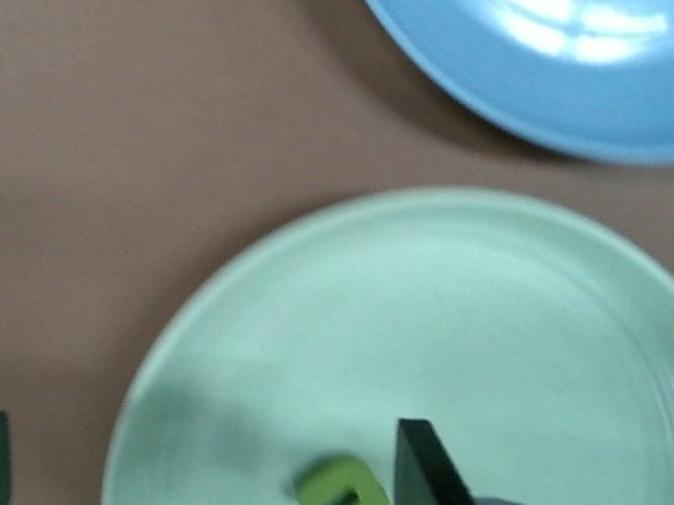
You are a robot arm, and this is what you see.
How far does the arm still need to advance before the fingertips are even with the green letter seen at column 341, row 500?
About 1.7 in, forward only.
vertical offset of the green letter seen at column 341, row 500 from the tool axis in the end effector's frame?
It's 1.5 in down in the gripper's frame.
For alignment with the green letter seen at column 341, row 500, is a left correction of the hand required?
no
